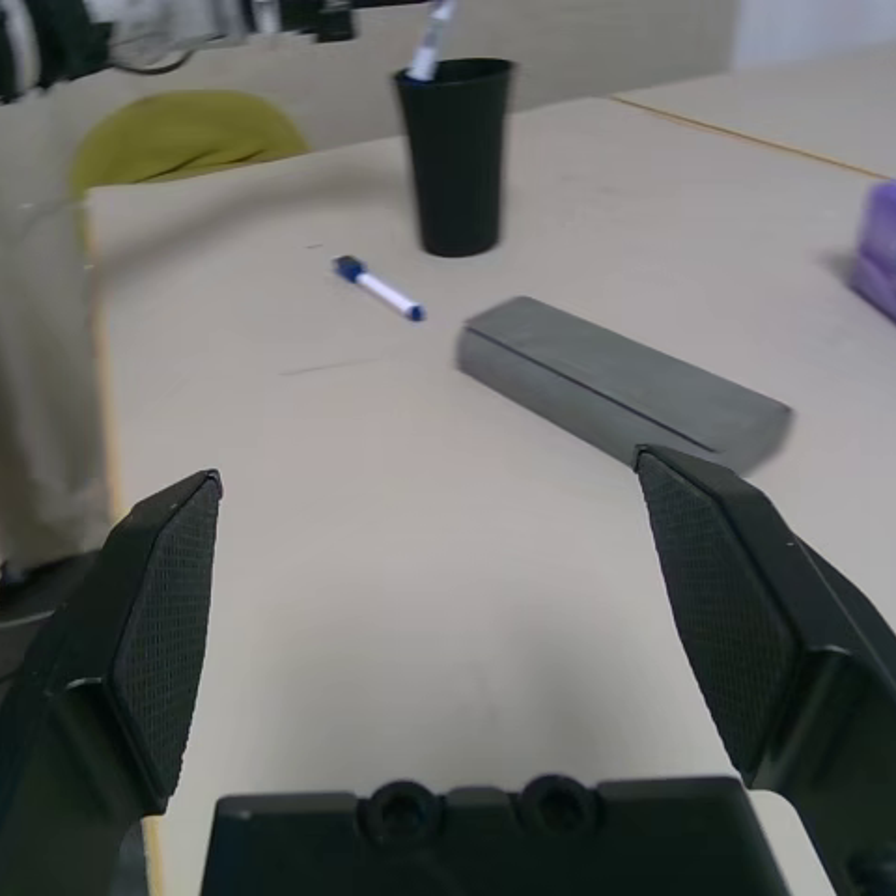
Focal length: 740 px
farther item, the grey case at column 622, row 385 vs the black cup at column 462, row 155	The black cup
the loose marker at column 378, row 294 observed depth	48.8 cm
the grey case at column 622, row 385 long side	15.8 cm
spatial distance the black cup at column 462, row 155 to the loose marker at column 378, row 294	10.6 cm
